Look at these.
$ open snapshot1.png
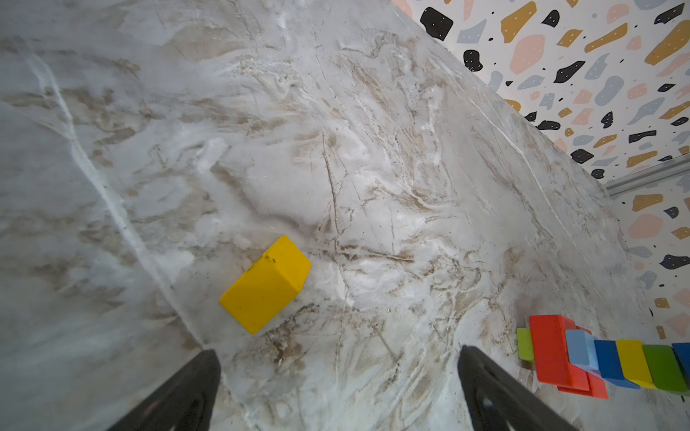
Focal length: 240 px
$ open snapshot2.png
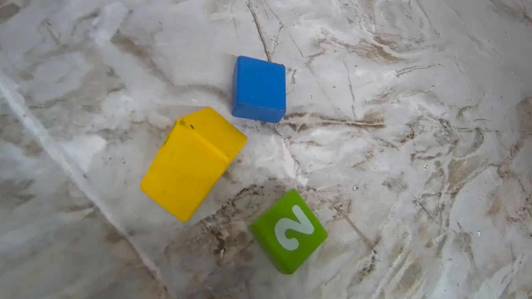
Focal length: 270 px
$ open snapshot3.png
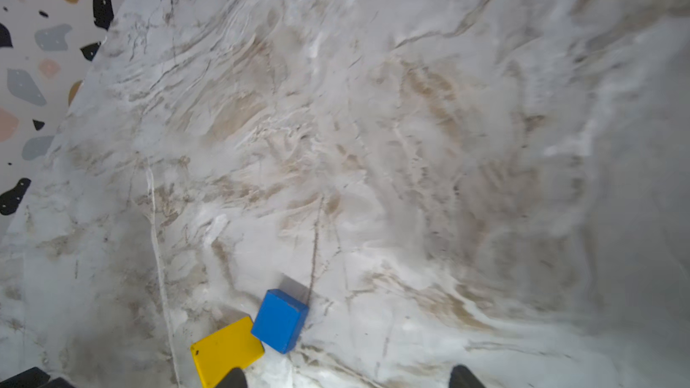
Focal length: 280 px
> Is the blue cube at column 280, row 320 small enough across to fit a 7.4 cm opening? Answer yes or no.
Yes.
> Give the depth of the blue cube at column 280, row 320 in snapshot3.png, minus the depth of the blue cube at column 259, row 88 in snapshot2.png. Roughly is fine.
4 cm.
